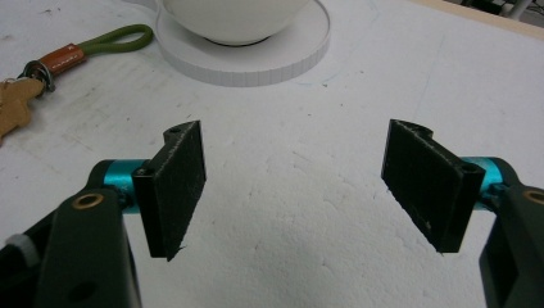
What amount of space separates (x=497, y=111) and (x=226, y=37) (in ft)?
0.74

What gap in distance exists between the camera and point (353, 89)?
232 millimetres

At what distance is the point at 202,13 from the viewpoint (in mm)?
193

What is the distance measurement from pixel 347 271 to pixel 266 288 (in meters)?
0.04

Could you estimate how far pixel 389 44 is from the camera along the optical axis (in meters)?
0.27

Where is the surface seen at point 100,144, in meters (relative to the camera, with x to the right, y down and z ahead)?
(-0.117, -0.006, 0.191)

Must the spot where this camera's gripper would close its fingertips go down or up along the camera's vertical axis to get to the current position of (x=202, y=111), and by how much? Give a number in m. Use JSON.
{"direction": "up", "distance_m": 0.039}

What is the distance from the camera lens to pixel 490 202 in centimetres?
7.6

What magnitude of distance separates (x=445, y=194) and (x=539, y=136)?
20.4 centimetres

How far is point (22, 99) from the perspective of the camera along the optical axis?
195mm

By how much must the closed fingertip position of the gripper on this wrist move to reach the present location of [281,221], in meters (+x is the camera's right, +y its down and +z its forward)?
(-0.003, 0.033, 0.050)

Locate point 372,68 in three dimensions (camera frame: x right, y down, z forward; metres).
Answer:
(0.091, -0.076, 0.249)

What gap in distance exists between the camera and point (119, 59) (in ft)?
0.80

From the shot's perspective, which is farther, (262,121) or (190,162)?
(262,121)

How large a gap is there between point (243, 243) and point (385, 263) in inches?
3.08

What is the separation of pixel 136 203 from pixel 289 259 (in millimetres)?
97

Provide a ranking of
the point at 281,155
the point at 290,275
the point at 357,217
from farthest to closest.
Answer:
the point at 281,155 > the point at 357,217 > the point at 290,275

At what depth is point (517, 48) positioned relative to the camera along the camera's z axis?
0.28 metres

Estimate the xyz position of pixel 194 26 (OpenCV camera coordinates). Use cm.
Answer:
(-5.9, -9.7, 21.1)

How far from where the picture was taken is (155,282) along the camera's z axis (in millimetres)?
141

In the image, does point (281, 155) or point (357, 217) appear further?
point (281, 155)

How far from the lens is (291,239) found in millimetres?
157

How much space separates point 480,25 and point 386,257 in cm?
29.4

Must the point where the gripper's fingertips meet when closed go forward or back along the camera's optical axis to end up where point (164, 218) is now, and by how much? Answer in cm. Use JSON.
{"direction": "back", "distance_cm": 3.7}

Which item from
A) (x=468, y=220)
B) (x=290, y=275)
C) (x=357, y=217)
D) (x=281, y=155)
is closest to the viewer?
(x=468, y=220)

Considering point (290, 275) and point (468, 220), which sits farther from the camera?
point (290, 275)

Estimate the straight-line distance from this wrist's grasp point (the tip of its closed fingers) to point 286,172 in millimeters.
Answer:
70
